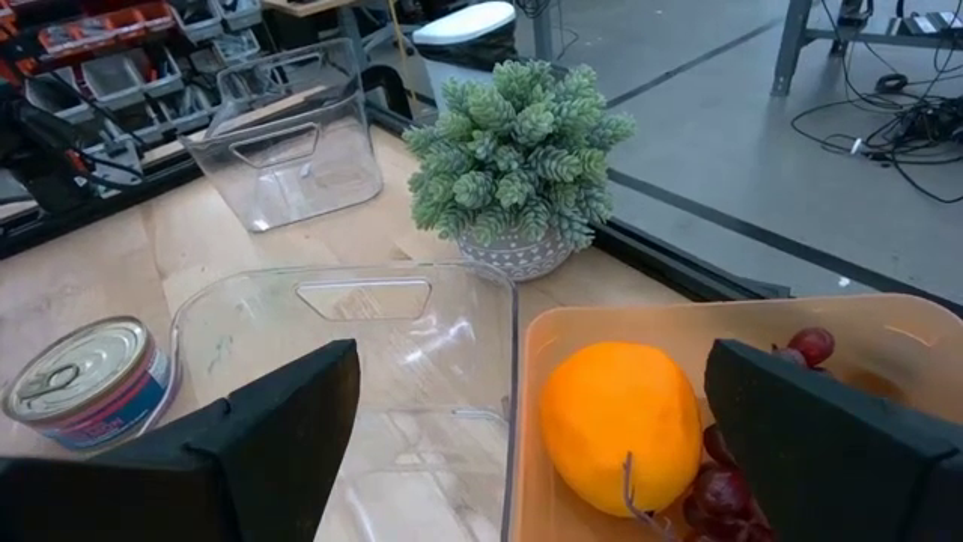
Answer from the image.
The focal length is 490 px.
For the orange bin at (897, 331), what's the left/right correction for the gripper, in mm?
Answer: 179 millimetres right
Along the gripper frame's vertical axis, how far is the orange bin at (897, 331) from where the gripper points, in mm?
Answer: 46 millimetres down
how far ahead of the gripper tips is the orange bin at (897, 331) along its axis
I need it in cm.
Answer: ~10.2 centimetres
